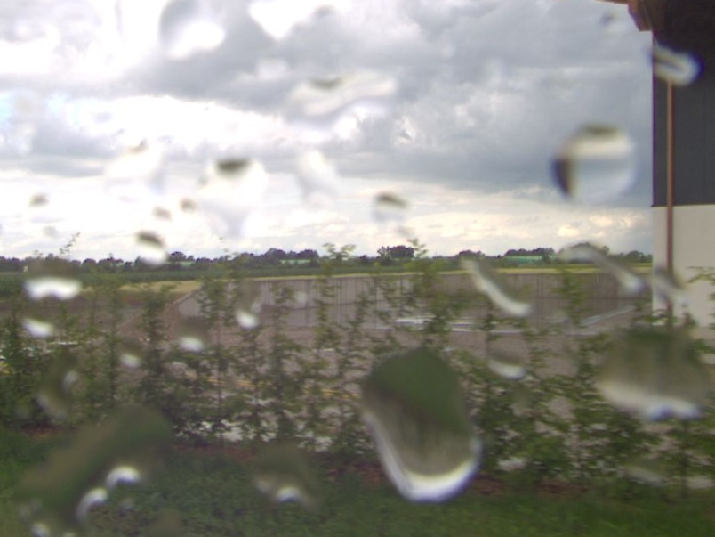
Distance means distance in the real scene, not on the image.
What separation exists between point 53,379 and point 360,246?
399cm

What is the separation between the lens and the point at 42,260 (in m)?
9.10

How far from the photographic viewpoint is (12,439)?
28.3 ft

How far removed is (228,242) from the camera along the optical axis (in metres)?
8.25

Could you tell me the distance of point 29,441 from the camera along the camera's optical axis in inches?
336

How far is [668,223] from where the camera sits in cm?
2204

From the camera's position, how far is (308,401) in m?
7.85

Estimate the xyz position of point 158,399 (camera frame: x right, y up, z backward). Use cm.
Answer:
(-192, -121, -819)

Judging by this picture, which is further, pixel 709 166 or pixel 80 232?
pixel 709 166

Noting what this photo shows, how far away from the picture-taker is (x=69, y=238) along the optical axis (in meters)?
9.29

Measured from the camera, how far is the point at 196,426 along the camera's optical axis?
8.14 m

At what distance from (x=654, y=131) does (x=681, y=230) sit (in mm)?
2337

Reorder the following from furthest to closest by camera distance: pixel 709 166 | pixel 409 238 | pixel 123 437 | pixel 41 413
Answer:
1. pixel 709 166
2. pixel 41 413
3. pixel 123 437
4. pixel 409 238

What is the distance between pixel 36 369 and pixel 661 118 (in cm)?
1724

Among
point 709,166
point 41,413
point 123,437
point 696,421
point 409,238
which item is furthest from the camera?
point 709,166

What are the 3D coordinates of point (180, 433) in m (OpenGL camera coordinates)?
(-1.75, -1.56, -8.42)

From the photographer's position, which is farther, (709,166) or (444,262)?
(709,166)

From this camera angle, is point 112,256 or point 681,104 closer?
point 112,256

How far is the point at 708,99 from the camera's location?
2167 centimetres

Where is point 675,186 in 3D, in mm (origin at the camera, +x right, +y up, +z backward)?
(7373, 1844, -21879)

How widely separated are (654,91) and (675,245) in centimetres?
358

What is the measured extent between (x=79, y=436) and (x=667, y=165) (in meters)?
17.2

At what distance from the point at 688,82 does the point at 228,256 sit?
16750 millimetres
